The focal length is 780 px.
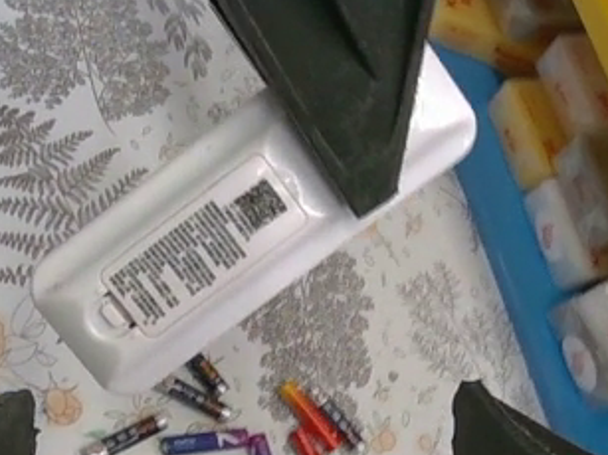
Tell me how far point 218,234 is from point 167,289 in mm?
21

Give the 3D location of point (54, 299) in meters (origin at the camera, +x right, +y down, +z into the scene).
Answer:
(-0.070, 0.020, 0.213)

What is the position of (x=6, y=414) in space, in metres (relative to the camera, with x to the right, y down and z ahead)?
(-0.051, 0.032, 0.127)

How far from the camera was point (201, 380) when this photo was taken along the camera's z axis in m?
0.393

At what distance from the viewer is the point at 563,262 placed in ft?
1.618

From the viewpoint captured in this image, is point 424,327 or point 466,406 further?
point 424,327

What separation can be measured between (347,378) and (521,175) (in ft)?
0.624

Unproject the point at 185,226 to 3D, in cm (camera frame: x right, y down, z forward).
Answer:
(-3.2, 0.0, 21.1)

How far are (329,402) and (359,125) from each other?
239 mm

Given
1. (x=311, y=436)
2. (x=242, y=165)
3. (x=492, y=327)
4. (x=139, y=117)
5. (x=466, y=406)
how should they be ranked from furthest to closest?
(x=492, y=327) > (x=139, y=117) > (x=311, y=436) > (x=242, y=165) > (x=466, y=406)

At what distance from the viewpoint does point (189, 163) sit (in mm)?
214

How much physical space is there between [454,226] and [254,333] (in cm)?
16.2

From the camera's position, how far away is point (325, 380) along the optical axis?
1.396 ft

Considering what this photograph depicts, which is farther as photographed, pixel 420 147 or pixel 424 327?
pixel 424 327

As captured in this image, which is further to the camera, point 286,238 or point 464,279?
point 464,279

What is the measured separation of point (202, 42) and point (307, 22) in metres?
0.311

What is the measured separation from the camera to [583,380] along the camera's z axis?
1.531 feet

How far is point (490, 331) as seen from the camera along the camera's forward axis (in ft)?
1.589

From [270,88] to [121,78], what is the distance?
26.9cm

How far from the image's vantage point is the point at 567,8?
534mm

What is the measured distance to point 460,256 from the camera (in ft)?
1.644

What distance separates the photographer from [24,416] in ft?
0.456

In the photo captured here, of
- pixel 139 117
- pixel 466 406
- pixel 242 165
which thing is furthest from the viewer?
pixel 139 117
